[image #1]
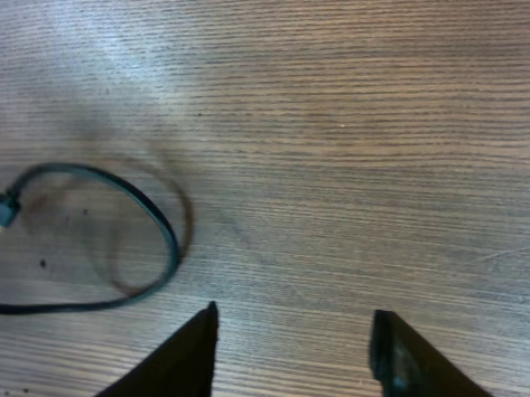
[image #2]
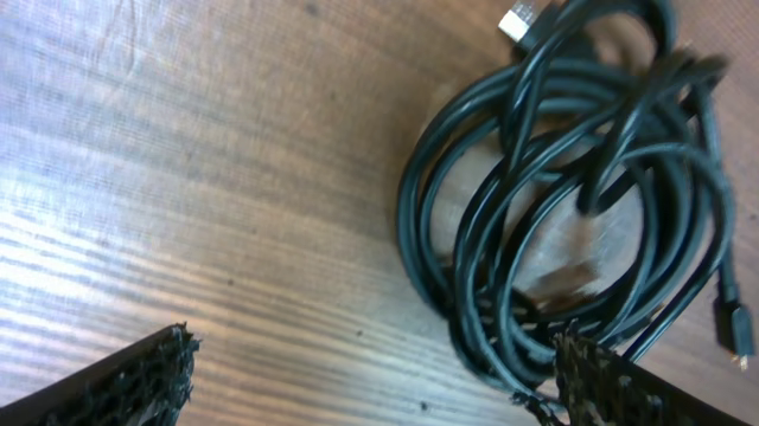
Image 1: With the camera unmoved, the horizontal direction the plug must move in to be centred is right.
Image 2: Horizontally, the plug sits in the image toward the right.
